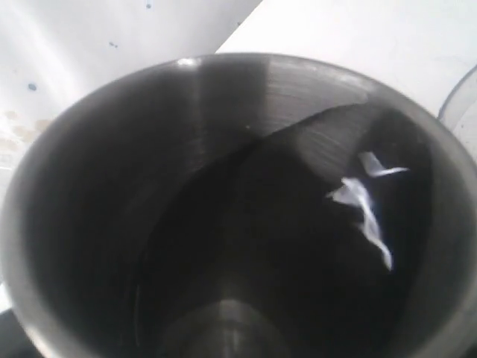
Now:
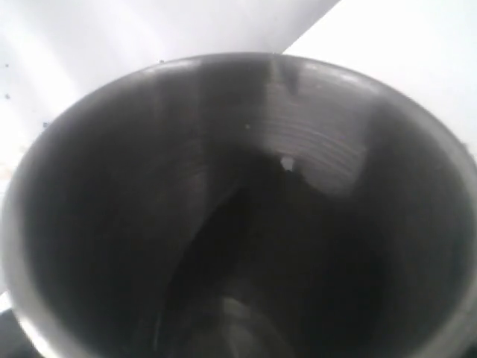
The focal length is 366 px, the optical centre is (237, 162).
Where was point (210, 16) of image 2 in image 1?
out of view
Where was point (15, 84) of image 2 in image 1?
out of view
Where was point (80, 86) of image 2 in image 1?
[57, 38]
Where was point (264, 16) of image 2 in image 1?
out of view
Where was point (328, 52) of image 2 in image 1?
out of view
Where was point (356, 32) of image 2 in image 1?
out of view
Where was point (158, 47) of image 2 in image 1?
out of view
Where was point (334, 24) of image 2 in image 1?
out of view
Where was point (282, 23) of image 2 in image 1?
out of view
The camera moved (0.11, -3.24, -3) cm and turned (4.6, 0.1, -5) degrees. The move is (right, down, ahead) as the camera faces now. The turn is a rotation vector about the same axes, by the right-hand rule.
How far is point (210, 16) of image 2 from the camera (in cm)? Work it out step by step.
Same point in image 1: out of view, so can't triangulate
Depth by eye ≈ 51.8 cm
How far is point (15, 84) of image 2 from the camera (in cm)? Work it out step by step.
Same point in image 1: out of view, so can't triangulate
Depth by eye ≈ 48.2 cm
